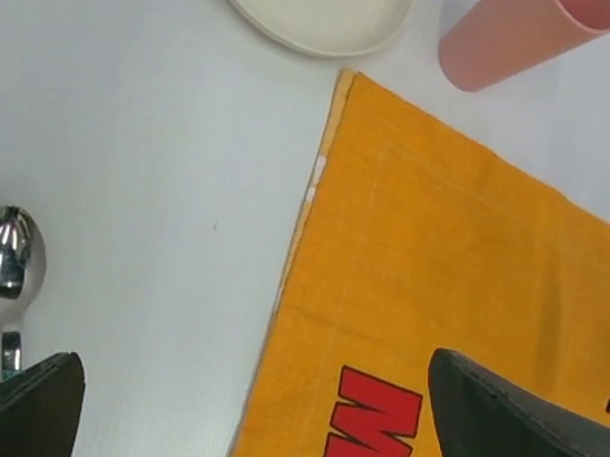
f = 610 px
How far in front of the tool tip does the spoon sit along the tool axis, ignoring sideways offset (m)? Digits only. Answer: 0.164
To get my fingers lined up with the cup, which way and how far do I move sideways (m)? Digits only. Positive means right. Answer: +0.209
Along the approach axis only, how far from the fingertips to the cup (m)? Digits only. Answer: 0.370
Q: lateral offset of the spoon from the end effector's fingertips. [m] Digits only. Count right as positive. Answer: -0.144
